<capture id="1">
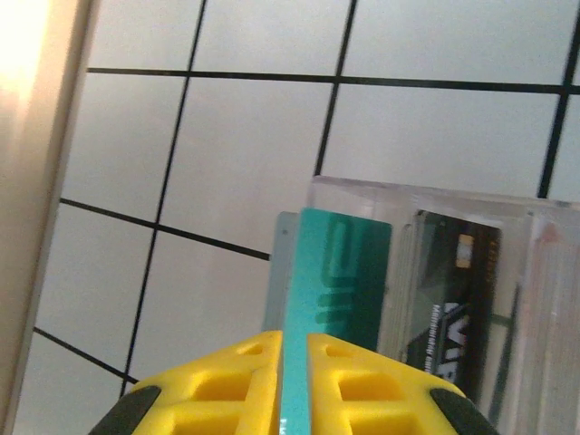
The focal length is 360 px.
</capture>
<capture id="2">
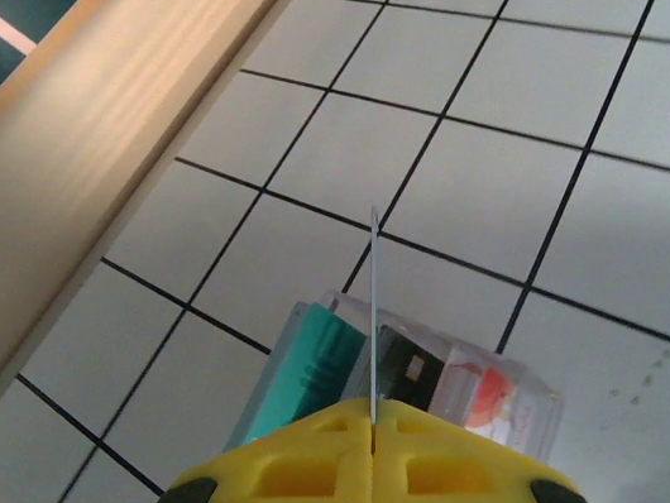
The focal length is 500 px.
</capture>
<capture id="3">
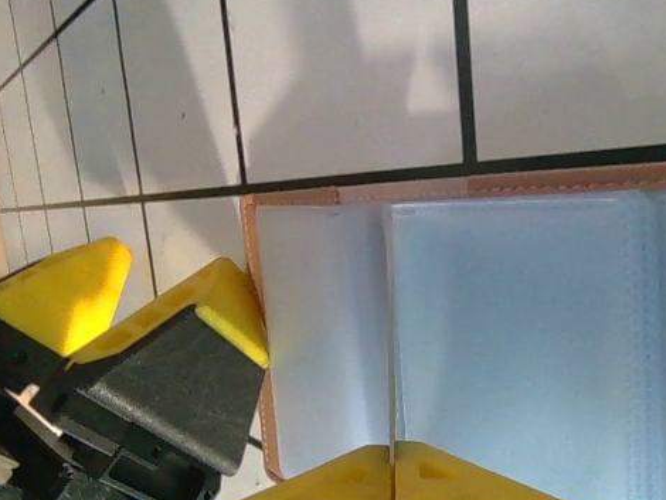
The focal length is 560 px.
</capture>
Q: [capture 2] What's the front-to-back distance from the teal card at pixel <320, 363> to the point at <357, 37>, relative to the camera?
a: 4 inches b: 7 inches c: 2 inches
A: b
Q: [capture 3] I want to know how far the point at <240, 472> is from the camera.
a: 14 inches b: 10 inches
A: b
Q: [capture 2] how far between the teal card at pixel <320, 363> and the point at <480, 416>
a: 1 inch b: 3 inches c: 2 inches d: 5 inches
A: b
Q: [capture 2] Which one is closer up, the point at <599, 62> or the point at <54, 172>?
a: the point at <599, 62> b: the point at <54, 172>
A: a
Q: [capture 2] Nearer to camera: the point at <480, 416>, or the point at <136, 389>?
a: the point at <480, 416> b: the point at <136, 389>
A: a
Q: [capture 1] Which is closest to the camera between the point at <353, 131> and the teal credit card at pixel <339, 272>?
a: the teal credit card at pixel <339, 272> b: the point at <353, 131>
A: a
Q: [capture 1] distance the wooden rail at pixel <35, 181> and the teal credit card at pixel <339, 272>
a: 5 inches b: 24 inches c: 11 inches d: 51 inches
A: c
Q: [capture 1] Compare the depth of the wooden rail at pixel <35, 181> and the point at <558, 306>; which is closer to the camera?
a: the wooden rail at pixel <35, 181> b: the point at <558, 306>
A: b
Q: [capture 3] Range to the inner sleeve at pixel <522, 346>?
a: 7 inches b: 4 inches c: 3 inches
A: b
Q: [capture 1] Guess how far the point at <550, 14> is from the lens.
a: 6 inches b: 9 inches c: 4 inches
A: a
